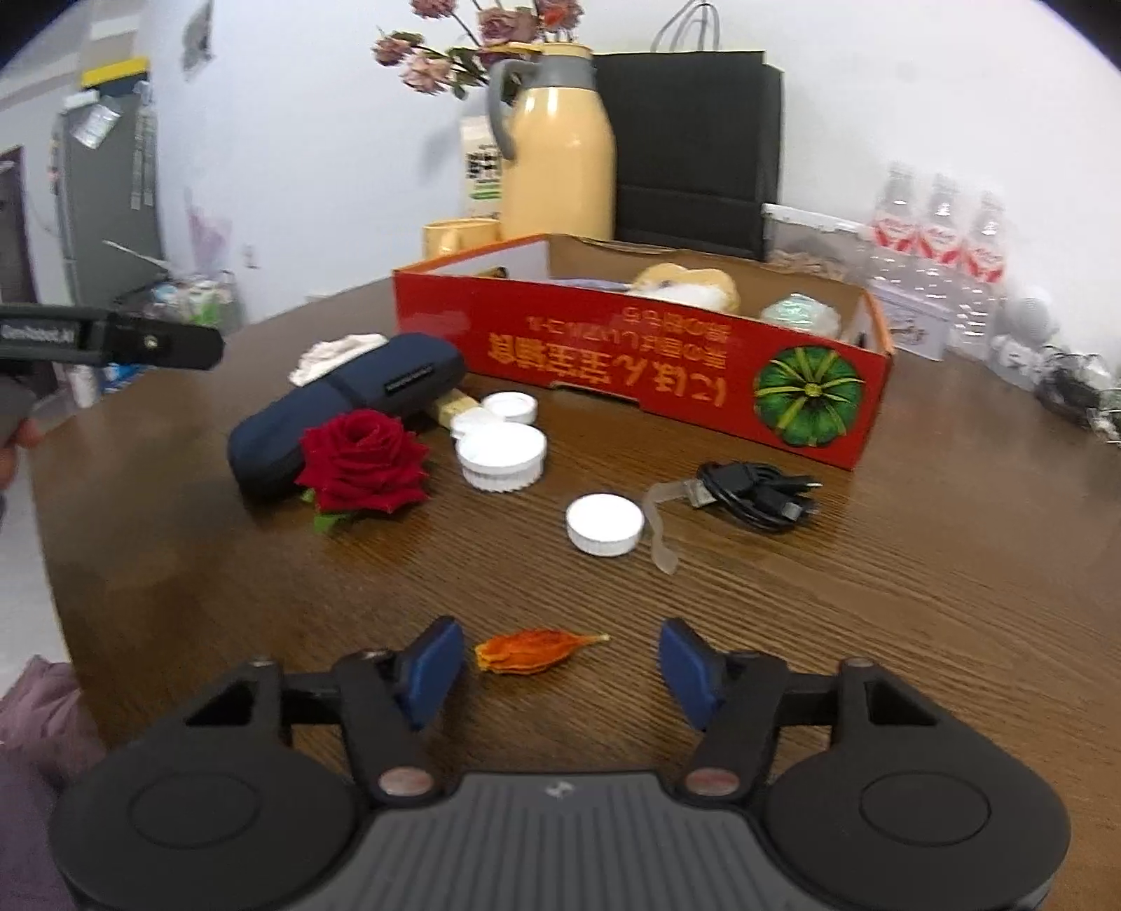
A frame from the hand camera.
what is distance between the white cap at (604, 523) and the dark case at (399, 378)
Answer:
About 13.6 cm.
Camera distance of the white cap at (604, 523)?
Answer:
About 20.4 cm.
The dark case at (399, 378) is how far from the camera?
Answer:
About 25.7 cm.
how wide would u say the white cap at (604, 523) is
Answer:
About 3.0 cm.
